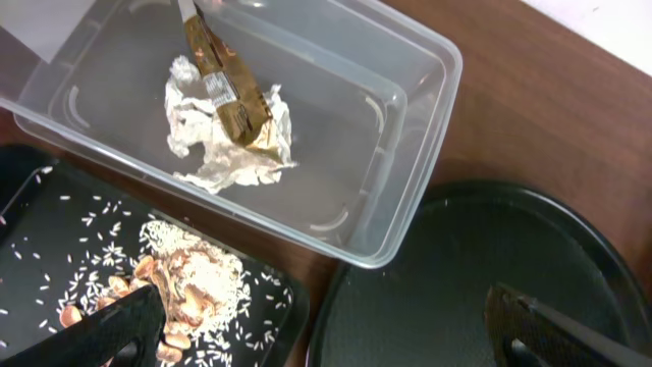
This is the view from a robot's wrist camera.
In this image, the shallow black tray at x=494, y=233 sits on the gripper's right.
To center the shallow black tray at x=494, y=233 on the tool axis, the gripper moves 17.6 cm right and 12.7 cm down.
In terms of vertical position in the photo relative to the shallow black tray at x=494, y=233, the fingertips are further down.
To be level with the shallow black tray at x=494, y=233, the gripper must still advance 21.7 cm.
